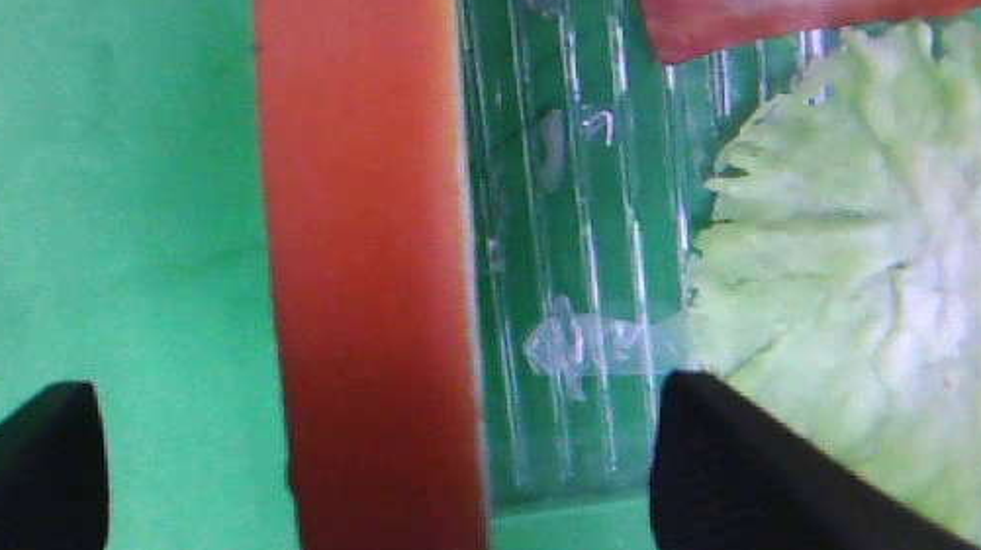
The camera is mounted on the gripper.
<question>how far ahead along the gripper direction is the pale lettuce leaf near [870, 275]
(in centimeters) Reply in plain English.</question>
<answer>Looking down the gripper's axis, the fingertips are behind the pale lettuce leaf near [870, 275] by 8.9 cm.</answer>
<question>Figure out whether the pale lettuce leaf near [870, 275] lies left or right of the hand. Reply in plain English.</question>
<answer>In the photo, the pale lettuce leaf near [870, 275] is found to the right of the gripper.</answer>
